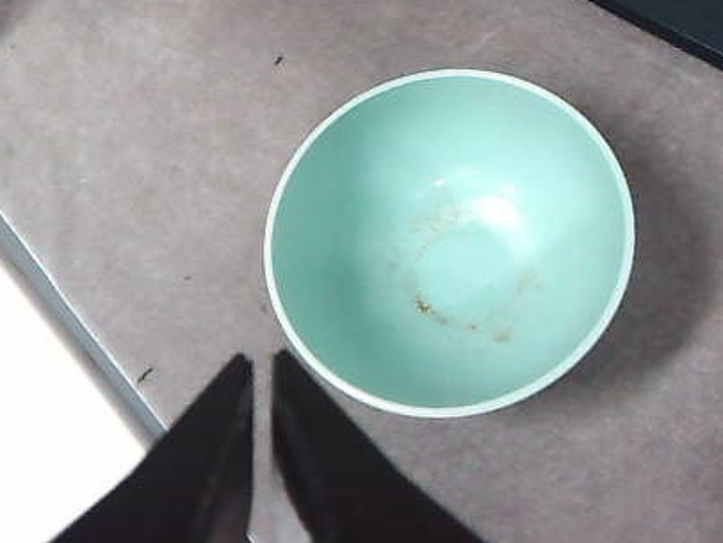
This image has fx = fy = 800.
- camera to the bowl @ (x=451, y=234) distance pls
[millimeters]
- 316 millimeters
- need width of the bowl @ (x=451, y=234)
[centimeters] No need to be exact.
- 11 centimeters
